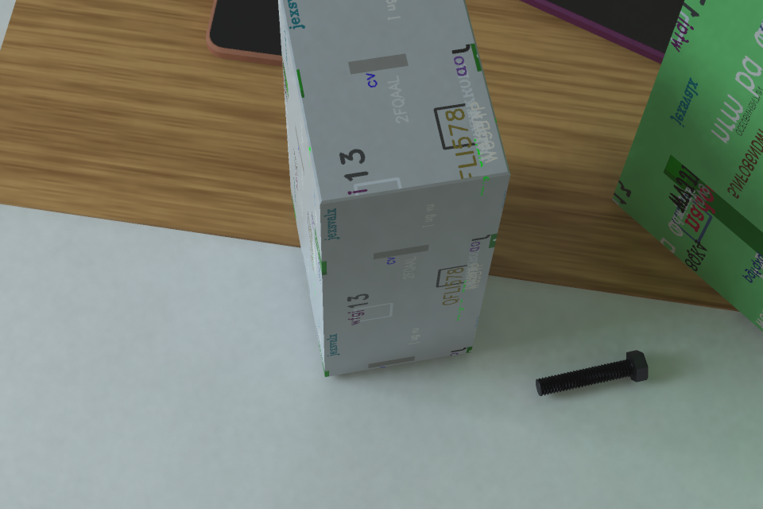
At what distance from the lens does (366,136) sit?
491mm

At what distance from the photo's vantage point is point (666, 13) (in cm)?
70.6

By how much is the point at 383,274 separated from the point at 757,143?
0.15m

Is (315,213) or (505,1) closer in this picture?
(315,213)

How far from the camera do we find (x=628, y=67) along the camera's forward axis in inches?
27.63

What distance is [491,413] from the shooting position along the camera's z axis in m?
0.63

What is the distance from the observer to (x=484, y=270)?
0.56 m

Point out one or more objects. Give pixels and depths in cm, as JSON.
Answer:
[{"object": "box", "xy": [391, 176], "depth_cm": 48.5}]

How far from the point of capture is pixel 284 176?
26.42 inches

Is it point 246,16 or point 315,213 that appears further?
point 246,16

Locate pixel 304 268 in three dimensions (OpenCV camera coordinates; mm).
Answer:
(-35, 6, 649)

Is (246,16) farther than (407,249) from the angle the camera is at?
Yes

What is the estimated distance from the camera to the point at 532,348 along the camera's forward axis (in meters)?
0.64

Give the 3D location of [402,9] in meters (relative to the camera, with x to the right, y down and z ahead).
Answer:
(0.008, -0.088, 0.514)

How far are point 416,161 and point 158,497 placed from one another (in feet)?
0.68

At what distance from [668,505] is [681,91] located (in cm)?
17.6

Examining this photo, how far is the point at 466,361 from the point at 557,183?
0.10 meters

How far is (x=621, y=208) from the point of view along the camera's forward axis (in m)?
0.67
